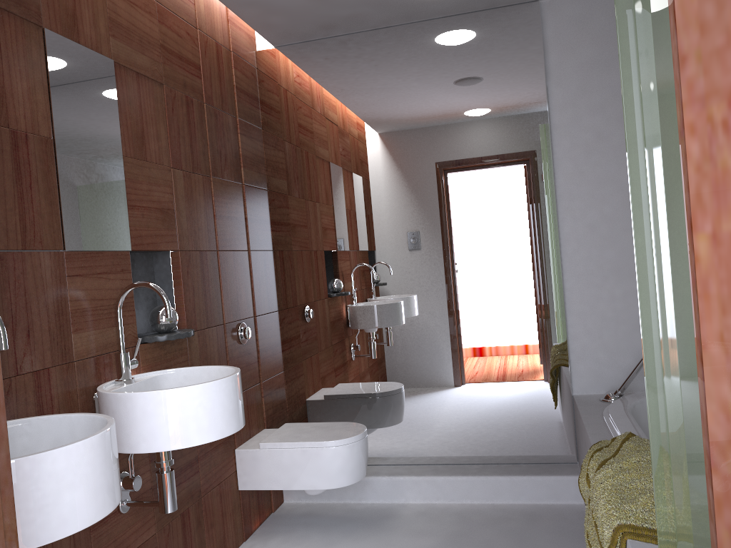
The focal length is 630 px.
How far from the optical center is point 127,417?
1.72m

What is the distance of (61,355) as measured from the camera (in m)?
1.76

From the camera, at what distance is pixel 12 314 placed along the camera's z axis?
161 centimetres

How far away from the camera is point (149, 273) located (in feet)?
7.93

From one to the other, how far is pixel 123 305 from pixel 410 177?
1591 millimetres

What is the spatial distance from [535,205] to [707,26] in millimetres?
2705

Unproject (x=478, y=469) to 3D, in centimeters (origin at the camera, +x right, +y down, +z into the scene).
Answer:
(55, 94, 305)

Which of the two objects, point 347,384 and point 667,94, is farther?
point 347,384

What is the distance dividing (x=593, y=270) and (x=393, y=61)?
1.41 m

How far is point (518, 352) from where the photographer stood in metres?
3.04

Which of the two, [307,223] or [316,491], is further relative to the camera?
[307,223]

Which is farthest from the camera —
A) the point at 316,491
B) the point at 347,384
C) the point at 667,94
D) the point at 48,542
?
the point at 347,384

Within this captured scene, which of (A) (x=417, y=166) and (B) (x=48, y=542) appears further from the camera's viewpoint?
(A) (x=417, y=166)

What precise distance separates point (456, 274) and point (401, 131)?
757 millimetres

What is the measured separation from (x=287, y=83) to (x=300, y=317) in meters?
1.21

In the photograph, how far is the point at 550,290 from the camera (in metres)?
3.00

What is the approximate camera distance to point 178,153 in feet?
8.11

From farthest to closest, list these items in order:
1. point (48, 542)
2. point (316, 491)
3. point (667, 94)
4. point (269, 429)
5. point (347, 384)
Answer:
point (347, 384) → point (269, 429) → point (316, 491) → point (48, 542) → point (667, 94)

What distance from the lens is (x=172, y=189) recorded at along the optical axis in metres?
2.41

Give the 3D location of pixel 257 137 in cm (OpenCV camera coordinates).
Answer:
(-55, -70, 323)

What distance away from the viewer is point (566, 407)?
3000 mm

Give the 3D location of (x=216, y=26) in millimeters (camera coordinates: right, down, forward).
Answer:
(-680, -1133, 2890)

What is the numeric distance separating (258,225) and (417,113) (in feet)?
3.16
